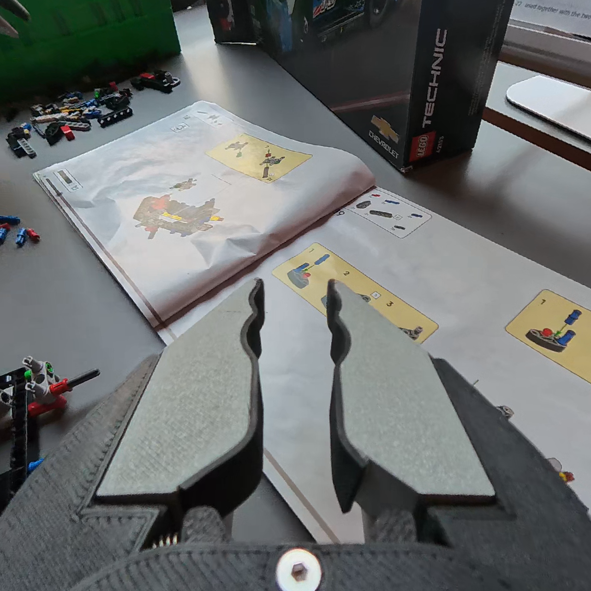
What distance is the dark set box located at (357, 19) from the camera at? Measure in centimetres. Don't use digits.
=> thirty centimetres
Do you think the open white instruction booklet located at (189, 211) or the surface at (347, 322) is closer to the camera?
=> the surface at (347, 322)
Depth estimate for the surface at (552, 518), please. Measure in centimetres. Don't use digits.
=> six centimetres
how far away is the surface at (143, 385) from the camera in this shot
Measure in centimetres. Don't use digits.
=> eight centimetres
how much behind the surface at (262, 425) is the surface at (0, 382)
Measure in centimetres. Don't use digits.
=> twelve centimetres
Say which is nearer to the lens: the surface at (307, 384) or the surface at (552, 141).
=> the surface at (307, 384)
